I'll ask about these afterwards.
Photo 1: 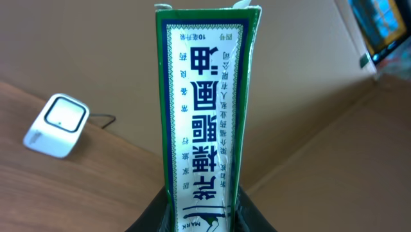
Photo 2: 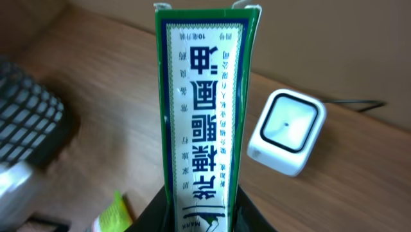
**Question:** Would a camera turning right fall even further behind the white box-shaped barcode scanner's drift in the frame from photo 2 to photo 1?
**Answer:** yes

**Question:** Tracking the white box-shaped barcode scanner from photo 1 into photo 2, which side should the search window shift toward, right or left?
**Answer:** right

